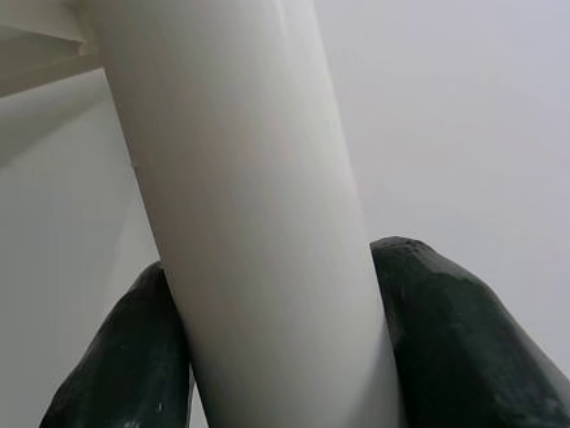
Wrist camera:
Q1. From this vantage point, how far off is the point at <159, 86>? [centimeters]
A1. 6.6 cm.

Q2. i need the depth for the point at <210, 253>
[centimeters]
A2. 7.0 cm.

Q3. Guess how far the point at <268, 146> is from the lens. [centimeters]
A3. 6.6 cm.

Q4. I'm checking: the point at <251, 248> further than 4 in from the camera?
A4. No.

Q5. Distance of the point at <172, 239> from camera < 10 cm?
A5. Yes.

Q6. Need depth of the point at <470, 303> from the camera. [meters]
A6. 0.067 m.

